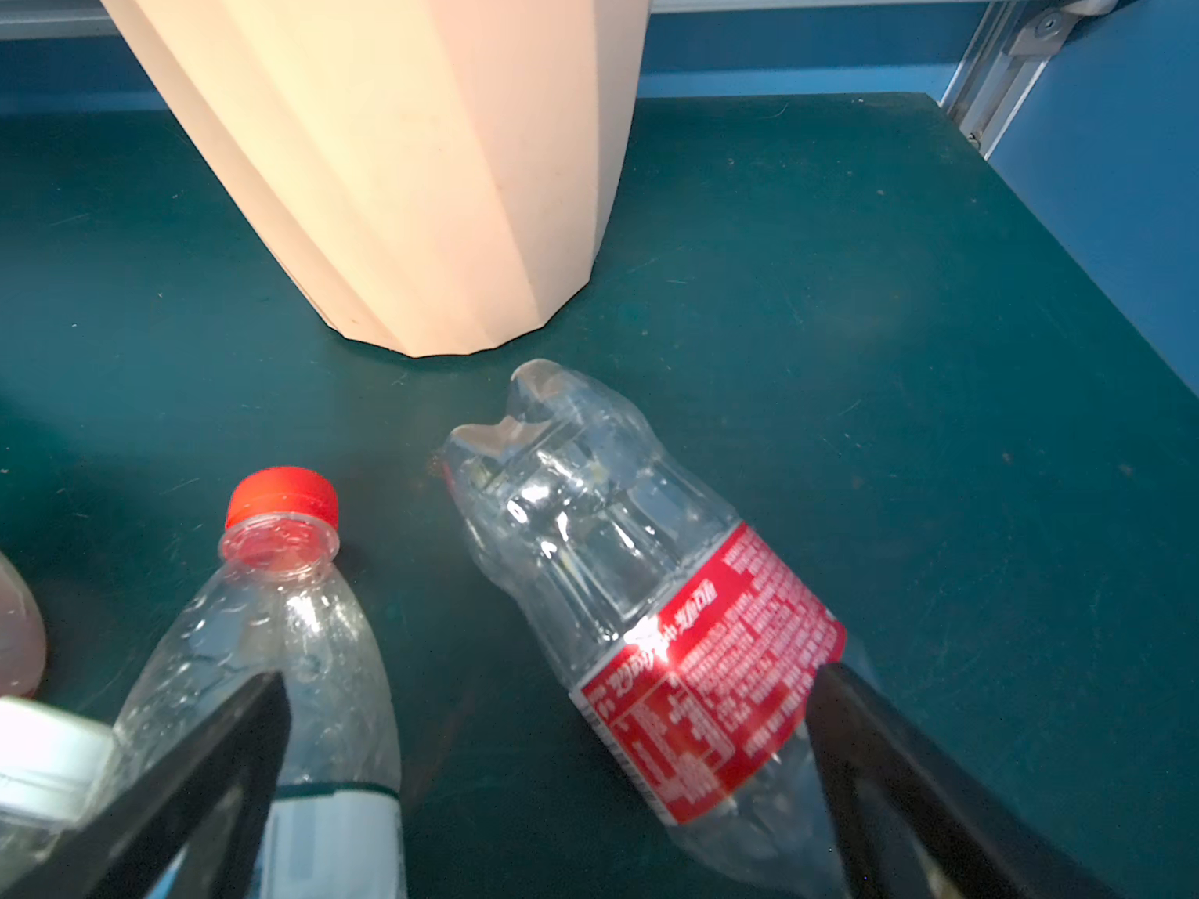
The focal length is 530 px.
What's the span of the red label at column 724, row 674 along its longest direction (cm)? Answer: about 5 centimetres
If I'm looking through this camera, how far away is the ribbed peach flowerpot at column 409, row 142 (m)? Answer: about 0.15 metres
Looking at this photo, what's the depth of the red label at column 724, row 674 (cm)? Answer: about 11 centimetres
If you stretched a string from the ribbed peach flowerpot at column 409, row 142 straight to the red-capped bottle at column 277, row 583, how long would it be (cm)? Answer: about 12 centimetres
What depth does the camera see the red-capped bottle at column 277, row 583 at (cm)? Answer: about 13 centimetres
